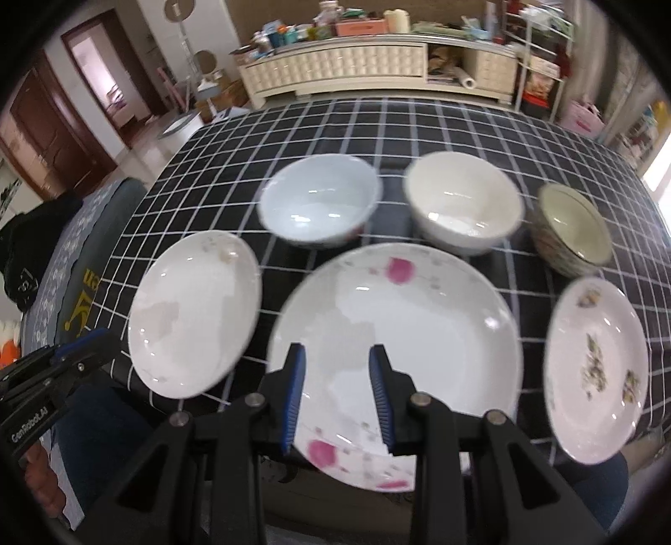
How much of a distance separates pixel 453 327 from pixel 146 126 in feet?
12.90

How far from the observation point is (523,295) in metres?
0.19

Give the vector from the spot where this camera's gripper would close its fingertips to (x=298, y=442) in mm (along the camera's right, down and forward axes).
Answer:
(-26, 67, 15)

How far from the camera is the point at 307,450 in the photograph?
0.14m

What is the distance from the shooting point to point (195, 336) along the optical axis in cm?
22.3

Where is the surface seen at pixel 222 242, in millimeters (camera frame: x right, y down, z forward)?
(-118, -43, 245)

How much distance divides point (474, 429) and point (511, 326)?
11.9cm

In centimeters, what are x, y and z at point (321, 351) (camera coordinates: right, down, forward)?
(-1.2, 5.1, 19.2)

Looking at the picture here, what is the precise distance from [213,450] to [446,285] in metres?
0.19

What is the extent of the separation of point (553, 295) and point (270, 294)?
0.28 m

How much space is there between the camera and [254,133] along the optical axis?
392 millimetres

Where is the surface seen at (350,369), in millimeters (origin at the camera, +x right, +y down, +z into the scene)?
(11, 65, 188)

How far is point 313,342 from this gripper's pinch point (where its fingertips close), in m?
0.07

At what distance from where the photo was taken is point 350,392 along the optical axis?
0.18 m

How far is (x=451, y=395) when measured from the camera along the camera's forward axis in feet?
0.54

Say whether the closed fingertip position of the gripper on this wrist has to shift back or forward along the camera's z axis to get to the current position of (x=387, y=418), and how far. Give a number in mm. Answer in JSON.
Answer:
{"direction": "back", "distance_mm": 56}

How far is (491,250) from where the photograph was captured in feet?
0.71

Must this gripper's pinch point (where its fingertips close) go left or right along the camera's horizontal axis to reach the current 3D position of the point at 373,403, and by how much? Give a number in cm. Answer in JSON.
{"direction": "right", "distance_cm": 2.6}

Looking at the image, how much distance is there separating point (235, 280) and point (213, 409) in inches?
4.96

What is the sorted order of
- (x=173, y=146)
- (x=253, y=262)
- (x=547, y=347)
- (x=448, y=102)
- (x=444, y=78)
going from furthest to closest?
(x=173, y=146) > (x=444, y=78) > (x=448, y=102) > (x=253, y=262) > (x=547, y=347)

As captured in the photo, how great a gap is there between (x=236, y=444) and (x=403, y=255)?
0.580 feet

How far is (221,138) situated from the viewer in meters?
0.41

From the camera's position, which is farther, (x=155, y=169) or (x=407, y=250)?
(x=155, y=169)

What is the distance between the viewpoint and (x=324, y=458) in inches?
5.56

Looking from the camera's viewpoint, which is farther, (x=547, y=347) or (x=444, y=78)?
(x=444, y=78)

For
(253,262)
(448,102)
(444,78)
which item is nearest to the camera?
(253,262)
